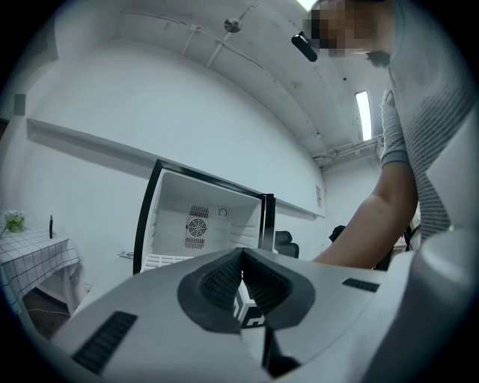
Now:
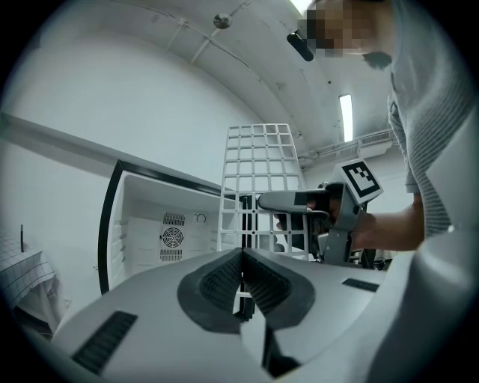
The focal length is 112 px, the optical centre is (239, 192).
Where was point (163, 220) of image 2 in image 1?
[190, 212]
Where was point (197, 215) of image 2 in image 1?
[220, 210]
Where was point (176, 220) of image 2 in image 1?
[201, 212]
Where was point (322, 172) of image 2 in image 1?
[341, 172]
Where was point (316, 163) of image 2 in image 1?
[335, 162]
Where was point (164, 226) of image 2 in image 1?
[190, 217]
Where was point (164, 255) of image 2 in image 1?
[188, 243]
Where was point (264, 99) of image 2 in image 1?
[280, 98]
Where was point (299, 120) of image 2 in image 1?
[316, 118]
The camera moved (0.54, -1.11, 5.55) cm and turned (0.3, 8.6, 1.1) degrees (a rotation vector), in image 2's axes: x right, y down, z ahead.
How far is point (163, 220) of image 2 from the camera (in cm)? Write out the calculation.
In image 1: (190, 212)
Lens distortion: too large to triangulate
Estimated depth: about 38.5 cm
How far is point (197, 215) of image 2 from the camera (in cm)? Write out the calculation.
In image 1: (220, 210)
Lens distortion: small
Without the rotation = (220, 210) rotated by (-0.3, -8.6, -1.1) degrees = (202, 212)
Shift in x = 202 - 197 = 5 px, too small to triangulate
Estimated depth: about 50.2 cm
